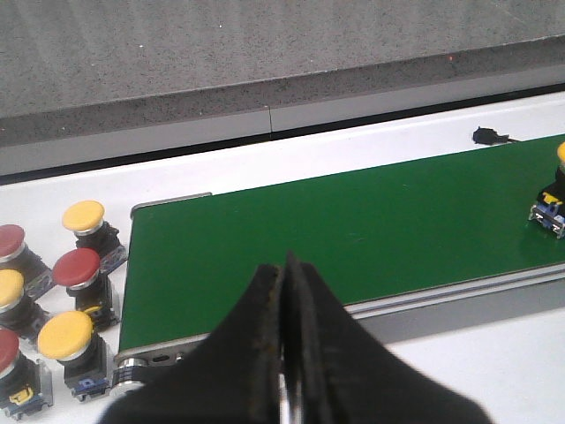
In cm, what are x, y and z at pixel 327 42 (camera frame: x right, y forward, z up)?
(6.2, 60.0, 20.6)

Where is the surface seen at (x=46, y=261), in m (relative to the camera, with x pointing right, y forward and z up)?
(-0.254, 0.469, -0.075)

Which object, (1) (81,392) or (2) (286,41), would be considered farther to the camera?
(2) (286,41)

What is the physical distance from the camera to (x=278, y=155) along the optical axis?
0.579m

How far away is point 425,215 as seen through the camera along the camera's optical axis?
1.272 ft

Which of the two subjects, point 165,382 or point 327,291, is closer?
point 165,382

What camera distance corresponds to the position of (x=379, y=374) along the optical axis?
6.7 centimetres

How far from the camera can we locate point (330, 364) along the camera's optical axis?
69mm

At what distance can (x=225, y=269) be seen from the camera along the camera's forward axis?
0.359m

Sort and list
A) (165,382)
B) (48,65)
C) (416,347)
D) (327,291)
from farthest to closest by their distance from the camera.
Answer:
(48,65), (416,347), (327,291), (165,382)

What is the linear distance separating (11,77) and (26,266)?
11.85 inches

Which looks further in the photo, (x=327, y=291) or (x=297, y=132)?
(x=297, y=132)

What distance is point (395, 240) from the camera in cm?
36.9

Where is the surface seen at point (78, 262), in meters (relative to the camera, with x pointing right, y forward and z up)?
(-0.173, 0.368, -0.059)

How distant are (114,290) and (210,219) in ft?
0.392

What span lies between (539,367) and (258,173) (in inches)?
13.94

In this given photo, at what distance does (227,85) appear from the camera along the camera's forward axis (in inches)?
20.97

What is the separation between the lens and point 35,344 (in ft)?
1.261

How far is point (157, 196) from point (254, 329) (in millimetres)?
476

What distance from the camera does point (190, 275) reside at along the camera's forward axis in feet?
1.173

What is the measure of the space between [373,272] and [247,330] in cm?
28.1

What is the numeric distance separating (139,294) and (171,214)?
0.089m

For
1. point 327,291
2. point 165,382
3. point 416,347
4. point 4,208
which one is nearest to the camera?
point 165,382
